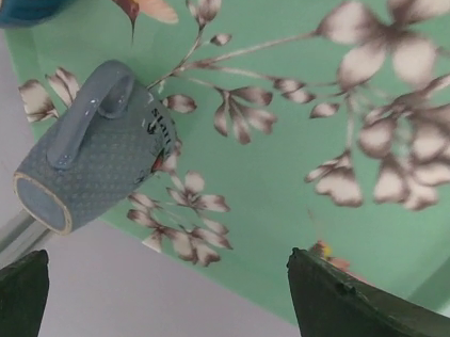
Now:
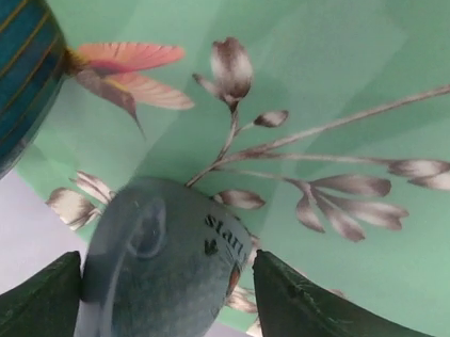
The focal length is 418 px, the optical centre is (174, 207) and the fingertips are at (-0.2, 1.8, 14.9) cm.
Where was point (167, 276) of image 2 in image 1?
[120, 135]
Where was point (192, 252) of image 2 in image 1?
[139, 126]
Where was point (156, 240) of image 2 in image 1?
[119, 107]
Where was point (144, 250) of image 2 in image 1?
[109, 112]
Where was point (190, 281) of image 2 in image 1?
[133, 143]
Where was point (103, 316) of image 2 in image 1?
[73, 140]
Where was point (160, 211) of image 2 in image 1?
[129, 85]
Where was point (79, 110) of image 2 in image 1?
[89, 12]
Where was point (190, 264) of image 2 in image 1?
[136, 133]
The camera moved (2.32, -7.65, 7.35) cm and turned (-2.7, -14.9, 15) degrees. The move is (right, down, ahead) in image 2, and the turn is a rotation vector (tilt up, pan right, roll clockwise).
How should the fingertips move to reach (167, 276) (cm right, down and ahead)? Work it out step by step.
In image 1: (120, 135)
Lens distortion: small
Without the rotation = (120, 135) rotated by (2.7, 14.9, -15) degrees = (209, 117)
Disparity in y = 117 - 276 = -159 px
Pixels from centre = 117 - 207 = -90 px
Depth = (focal length * move down - pixels from centre * move ahead) / disparity = (418 * (-7.65) - (-90) * 7.35) / (-159) = (-3197.7 - (-661.5)) / (-159) = -2536.2 / (-159) = 16.0 cm
Right of the camera = (x - centre x) * depth / focal length = (167 - 174) * 16.0 / 418 = -0.3 cm
Down from the camera = (y - centre y) * depth / focal length = (276 - 207) * 16.0 / 418 = 2.6 cm
Offset = (right, down, depth) - fingertips = (-0.3, 2.6, 16.0) - (-0.2, 1.8, 14.9) = (-0.1, 0.8, 1.1) cm
Would the fingertips close on that exact spot? maybe
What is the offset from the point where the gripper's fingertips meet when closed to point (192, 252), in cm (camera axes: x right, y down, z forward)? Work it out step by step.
In image 1: (139, 126)
Lens distortion: small
Without the rotation = (139, 126) rotated by (2.7, 14.9, -15) degrees = (225, 103)
Disparity in y = 103 - 252 = -149 px
Pixels from centre = 103 - 207 = -104 px
Depth = (focal length * move down - pixels from centre * move ahead) / disparity = (418 * (-7.65) - (-104) * 7.35) / (-149) = (-3197.7 - (-764.4)) / (-149) = -2433.3 / (-149) = 16.3 cm
Right of the camera = (x - centre x) * depth / focal length = (192 - 174) * 16.3 / 418 = 0.7 cm
Down from the camera = (y - centre y) * depth / focal length = (252 - 207) * 16.3 / 418 = 1.8 cm
Offset = (right, down, depth) - fingertips = (0.7, 1.8, 16.3) - (-0.2, 1.8, 14.9) = (0.9, 0.0, 1.4) cm
Would the fingertips close on that exact spot? maybe
